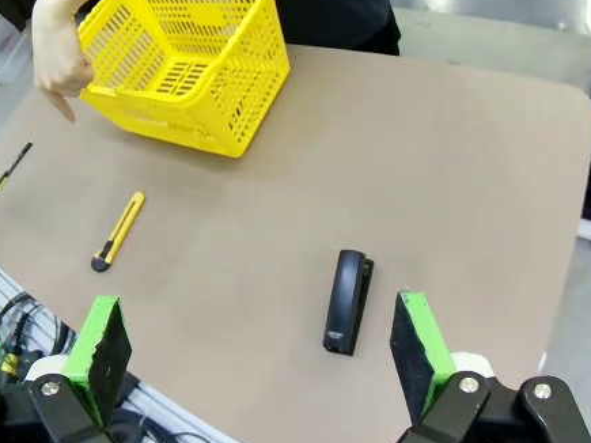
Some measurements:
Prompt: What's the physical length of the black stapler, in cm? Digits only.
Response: 11.5

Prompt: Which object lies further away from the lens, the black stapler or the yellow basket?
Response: yellow basket

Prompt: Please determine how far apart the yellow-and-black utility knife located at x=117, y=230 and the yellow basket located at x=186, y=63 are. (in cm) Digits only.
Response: 35.4

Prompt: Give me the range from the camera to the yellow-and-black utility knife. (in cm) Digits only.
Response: 76.4

